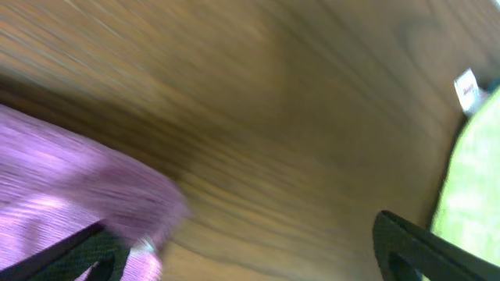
What's the along-axis gap between the gripper tips and the purple cloth at <73, 184> (cm)?
Answer: Approximately 3.3cm.
Left or right: which way must the jaws travel to line up with the green cloth at <466, 222>?
Answer: Right.
Determine if the purple cloth at <73, 184> is positioned left of the end effector.
Answer: Yes.
Report the distance the green cloth at <466, 222> lies ahead of the fingertips along the gripper's heading. Answer in cm.
Answer: Approximately 11.7cm.
